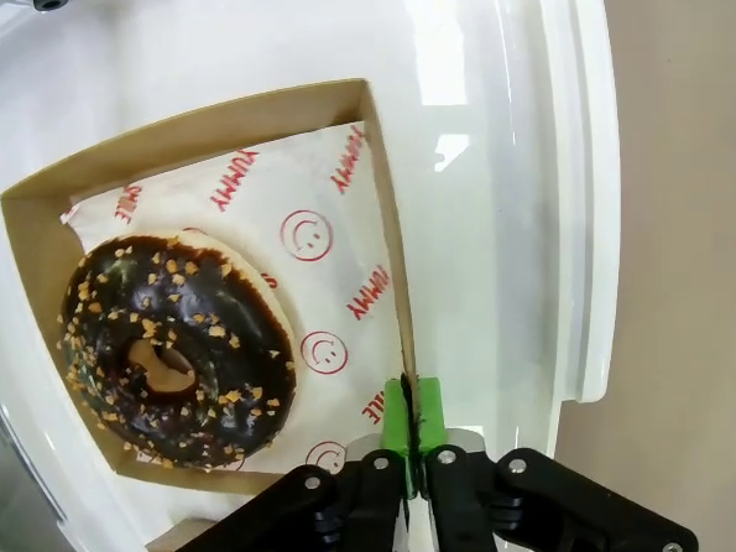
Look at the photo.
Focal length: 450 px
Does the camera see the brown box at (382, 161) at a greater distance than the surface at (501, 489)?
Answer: Yes.
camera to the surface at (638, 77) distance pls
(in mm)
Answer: Roughly 124 millimetres.
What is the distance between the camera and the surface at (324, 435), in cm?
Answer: 17.1 centimetres from the camera.
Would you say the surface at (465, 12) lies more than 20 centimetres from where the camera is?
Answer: No.
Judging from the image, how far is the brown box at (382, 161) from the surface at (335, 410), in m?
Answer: I'd say 0.095 metres.
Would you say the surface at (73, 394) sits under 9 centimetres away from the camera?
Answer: No.
